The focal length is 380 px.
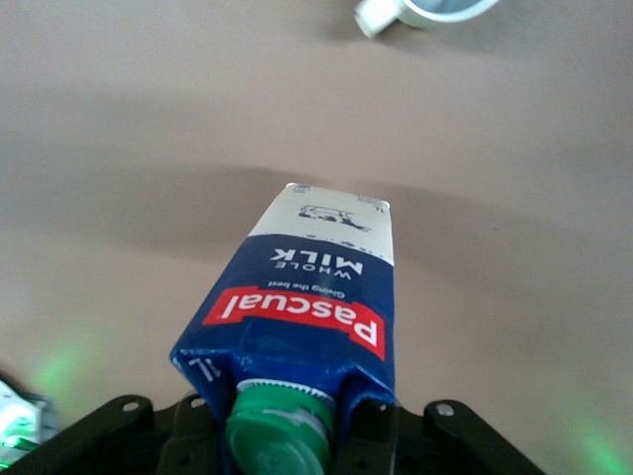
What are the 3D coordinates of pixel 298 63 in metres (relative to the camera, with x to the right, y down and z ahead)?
(-0.019, -0.161, 0.346)

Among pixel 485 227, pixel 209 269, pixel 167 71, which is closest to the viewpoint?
pixel 167 71

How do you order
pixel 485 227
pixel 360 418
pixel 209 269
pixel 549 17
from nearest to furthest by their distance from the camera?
pixel 360 418
pixel 549 17
pixel 485 227
pixel 209 269

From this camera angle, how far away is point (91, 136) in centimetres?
38.8

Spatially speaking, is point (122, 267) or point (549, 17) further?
point (122, 267)

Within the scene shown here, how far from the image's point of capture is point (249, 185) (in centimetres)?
39.8

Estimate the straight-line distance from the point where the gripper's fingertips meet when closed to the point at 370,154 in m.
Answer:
0.264

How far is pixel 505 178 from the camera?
1.229 feet

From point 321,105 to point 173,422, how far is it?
1.026 ft

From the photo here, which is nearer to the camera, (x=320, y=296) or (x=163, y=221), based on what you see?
(x=320, y=296)

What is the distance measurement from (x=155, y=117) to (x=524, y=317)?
0.454 m

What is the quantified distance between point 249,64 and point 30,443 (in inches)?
24.19

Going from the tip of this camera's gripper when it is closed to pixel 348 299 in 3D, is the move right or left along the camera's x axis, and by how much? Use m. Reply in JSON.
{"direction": "right", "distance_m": 0.020}

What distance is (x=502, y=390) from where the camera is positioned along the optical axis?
0.487m

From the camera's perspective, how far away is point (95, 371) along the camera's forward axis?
52.4 centimetres

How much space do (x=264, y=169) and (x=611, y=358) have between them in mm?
462

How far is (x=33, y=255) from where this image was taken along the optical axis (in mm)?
454

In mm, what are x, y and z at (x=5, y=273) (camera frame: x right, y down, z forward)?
(-386, 39, 467)

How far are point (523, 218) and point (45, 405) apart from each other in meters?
0.684

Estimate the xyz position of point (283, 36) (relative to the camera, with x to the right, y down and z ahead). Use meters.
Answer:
(-0.032, -0.182, 0.338)

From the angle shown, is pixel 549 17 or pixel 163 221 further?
pixel 163 221

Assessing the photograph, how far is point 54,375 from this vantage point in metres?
0.533

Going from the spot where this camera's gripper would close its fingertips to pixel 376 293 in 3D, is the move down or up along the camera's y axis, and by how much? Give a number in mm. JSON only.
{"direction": "up", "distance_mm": 43}

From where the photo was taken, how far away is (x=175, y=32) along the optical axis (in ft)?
1.123

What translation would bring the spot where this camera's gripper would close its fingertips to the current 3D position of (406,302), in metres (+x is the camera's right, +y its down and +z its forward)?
(0.111, 0.007, 0.278)

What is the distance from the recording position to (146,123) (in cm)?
37.8
